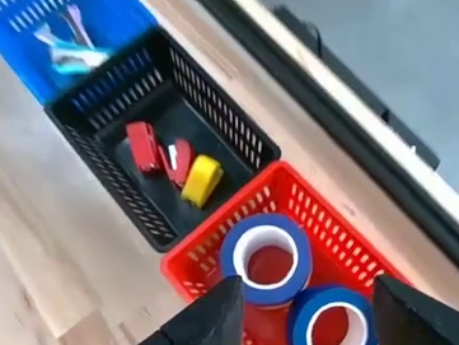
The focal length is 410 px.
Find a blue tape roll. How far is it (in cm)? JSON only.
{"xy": [265, 231], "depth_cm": 28.7}
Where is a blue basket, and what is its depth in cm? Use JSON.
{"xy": [8, 12], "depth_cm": 38.2}
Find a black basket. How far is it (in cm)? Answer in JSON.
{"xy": [149, 85], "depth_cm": 36.4}
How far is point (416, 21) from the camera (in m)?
1.405
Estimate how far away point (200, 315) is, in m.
0.081
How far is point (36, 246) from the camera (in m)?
0.344
